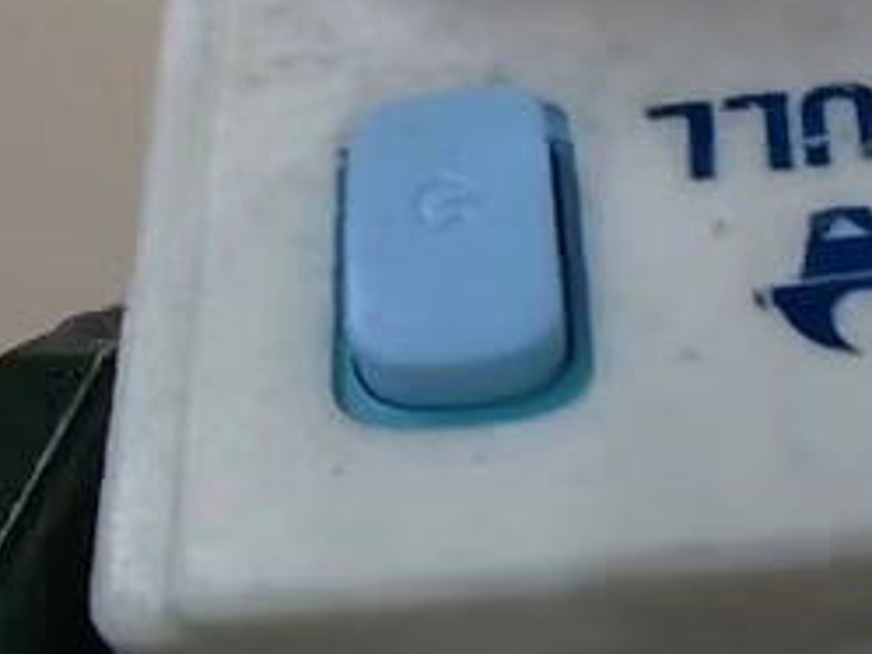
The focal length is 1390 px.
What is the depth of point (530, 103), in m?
0.076
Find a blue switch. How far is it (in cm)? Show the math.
Position in the image: (453, 271)
Opposite edges: (340, 257), (560, 242)
Apparent span = √((560 - 340)² + (257 - 242)²) = 221 px
Actual span ≈ 1.1 cm
Distance from the camera = focal length · actual span / apparent span = 1390 · 1.1 / 221 = 6.9 cm
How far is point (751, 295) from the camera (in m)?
0.070
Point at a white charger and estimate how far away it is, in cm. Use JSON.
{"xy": [670, 340], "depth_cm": 6.9}
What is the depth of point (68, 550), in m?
0.068
